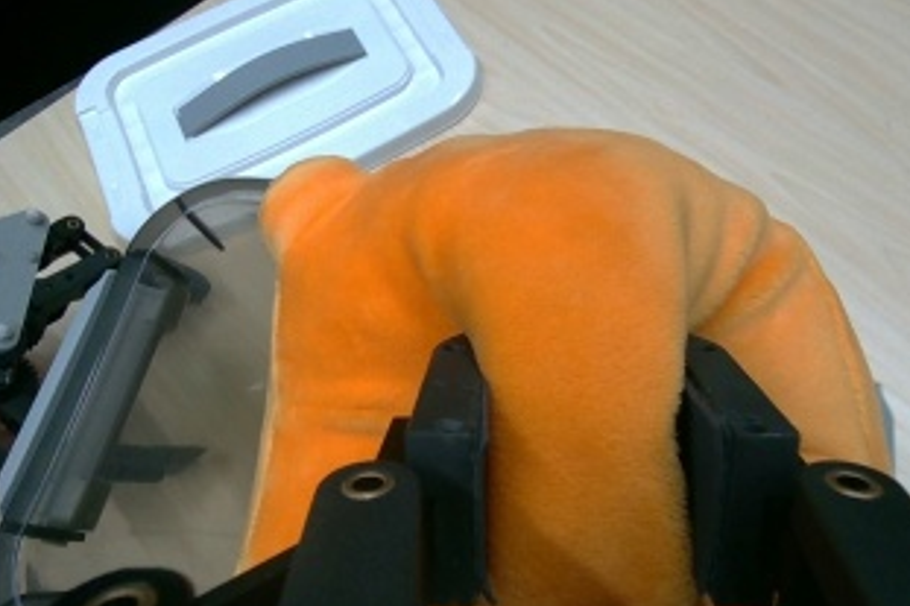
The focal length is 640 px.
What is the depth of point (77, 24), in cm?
51.5
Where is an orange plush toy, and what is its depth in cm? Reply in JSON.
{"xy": [554, 244], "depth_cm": 9.0}
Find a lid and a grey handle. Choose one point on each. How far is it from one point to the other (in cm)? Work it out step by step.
Lid: at (299, 74), depth ≈ 40.6 cm
Grey handle: at (329, 51), depth ≈ 40.7 cm
Gap across the image ≈ 2.4 cm
Depth gap = 40.7 - 40.6 = 0.1 cm
Distance = √(gap across the image² + depth gap²) = √(2.4² + 0.1²) = 2.4 cm
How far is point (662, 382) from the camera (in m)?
0.085
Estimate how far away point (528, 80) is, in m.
0.399
